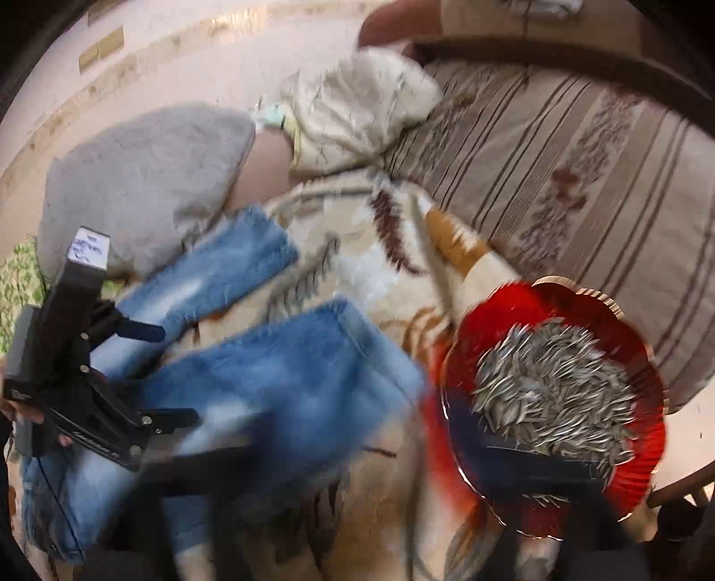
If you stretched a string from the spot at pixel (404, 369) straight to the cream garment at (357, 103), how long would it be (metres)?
0.542
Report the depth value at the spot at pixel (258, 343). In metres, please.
0.209
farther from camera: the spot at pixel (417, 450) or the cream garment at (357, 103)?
cream garment at (357, 103)
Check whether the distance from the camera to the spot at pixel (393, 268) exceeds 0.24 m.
Yes.
